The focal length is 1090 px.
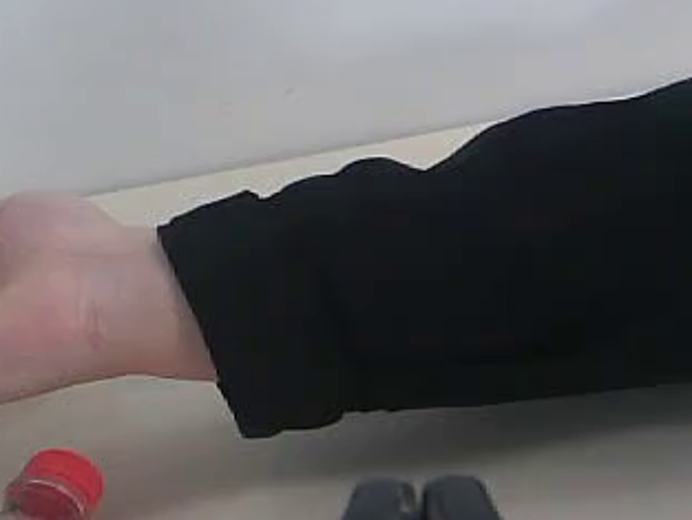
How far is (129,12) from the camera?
67.9 cm

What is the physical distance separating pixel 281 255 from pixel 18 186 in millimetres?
430

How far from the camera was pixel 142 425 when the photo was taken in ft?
1.608

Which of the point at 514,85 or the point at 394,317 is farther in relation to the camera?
the point at 514,85

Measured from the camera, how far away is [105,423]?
0.498 meters

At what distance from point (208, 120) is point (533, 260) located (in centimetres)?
40.1

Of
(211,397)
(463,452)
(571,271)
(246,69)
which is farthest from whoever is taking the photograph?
(246,69)

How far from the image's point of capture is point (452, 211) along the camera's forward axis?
36.3 cm

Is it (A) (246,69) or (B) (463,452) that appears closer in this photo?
(B) (463,452)

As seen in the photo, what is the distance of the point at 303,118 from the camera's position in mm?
715

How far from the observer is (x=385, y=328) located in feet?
1.186

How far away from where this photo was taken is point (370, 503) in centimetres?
10.9

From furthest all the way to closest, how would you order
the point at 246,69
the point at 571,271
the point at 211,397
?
the point at 246,69 → the point at 211,397 → the point at 571,271

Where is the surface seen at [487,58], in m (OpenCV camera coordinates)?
(0.090, -0.128, 0.691)

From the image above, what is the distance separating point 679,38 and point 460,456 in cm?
37.6

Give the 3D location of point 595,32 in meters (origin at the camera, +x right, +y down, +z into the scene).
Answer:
(0.158, -0.144, 0.681)

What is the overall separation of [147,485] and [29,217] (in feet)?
0.421

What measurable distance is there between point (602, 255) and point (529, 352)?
0.042m

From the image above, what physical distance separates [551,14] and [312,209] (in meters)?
0.362

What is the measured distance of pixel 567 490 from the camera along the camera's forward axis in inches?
15.63

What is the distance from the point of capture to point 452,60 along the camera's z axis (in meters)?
0.692

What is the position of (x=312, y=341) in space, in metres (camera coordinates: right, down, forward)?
(-0.011, 0.027, 0.363)
